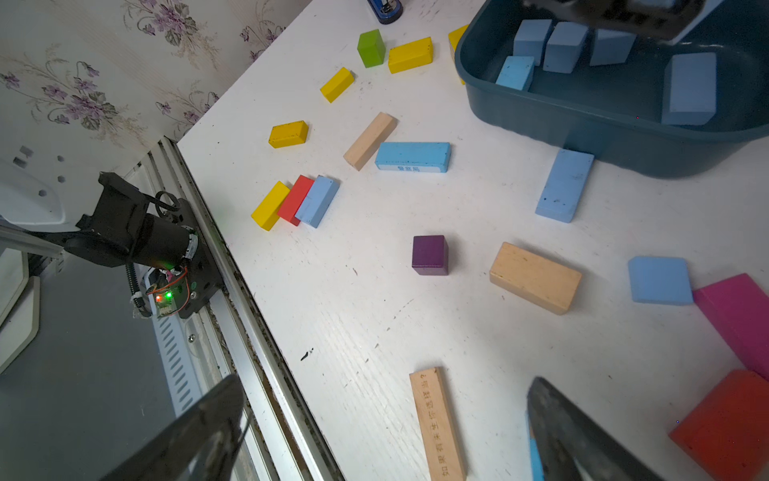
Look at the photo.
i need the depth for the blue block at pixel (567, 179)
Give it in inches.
Approximately 9.5 inches.
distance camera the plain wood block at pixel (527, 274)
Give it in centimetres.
Somewhere near 21.3 centimetres.
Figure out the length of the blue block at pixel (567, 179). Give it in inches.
2.5 inches.
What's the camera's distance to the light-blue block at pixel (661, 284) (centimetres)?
19.5 centimetres or so.
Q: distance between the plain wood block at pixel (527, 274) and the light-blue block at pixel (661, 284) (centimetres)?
About 9.0 centimetres.
